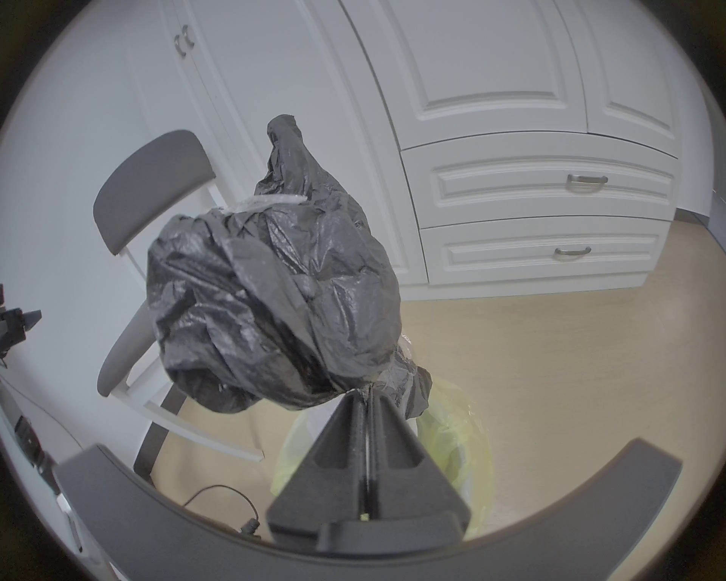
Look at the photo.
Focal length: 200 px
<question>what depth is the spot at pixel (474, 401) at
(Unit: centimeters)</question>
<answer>approx. 36.3 cm</answer>
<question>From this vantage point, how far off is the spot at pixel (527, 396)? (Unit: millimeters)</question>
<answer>approx. 316 mm</answer>
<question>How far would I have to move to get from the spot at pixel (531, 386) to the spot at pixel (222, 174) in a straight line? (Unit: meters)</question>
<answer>approx. 1.002 m</answer>
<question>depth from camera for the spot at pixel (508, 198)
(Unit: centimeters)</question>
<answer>approx. 33.1 cm</answer>
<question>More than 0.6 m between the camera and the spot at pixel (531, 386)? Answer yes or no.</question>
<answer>no</answer>
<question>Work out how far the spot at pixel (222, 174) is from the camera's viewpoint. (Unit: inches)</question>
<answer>approx. 18.4 in</answer>
